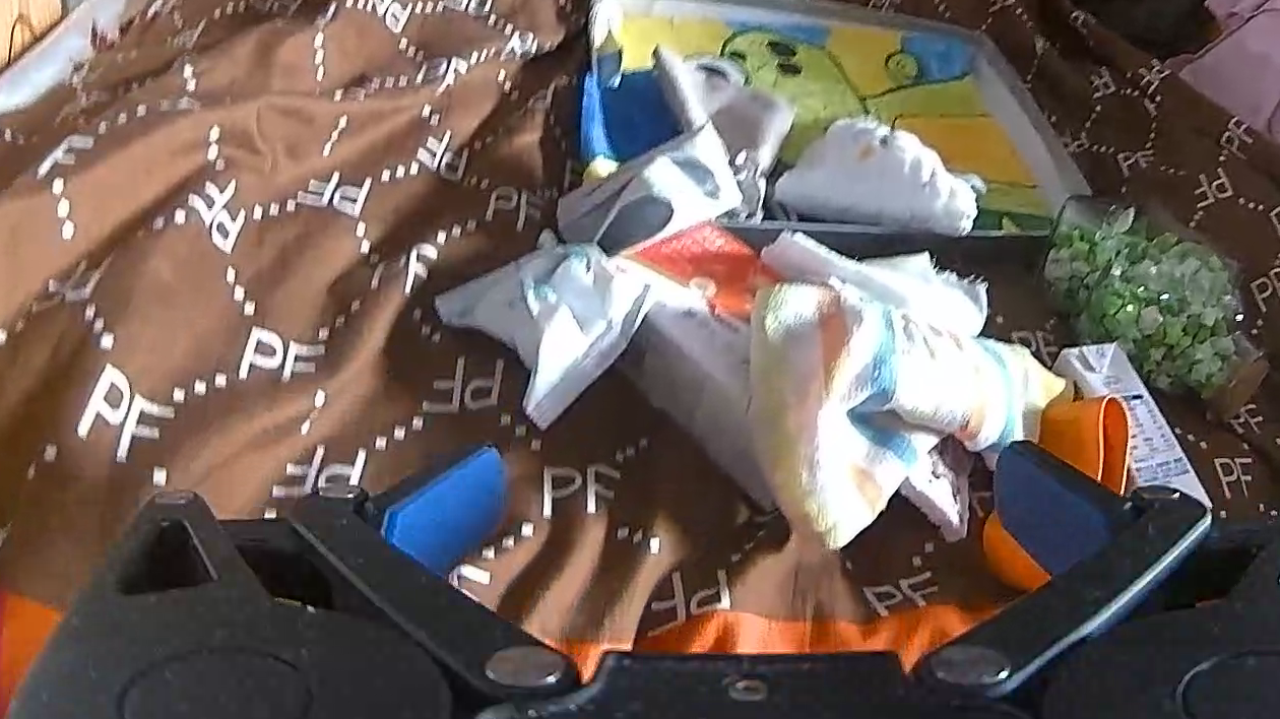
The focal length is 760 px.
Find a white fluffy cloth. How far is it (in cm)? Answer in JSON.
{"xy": [884, 171], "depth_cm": 45.8}
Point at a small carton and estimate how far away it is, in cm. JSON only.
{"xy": [1138, 409], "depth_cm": 35.1}
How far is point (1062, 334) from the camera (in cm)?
45.3
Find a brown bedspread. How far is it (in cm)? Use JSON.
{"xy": [264, 135], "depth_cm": 28.9}
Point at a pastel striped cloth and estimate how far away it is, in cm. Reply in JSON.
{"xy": [864, 379], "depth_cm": 28.6}
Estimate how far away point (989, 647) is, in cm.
6.3
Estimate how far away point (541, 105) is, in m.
0.454
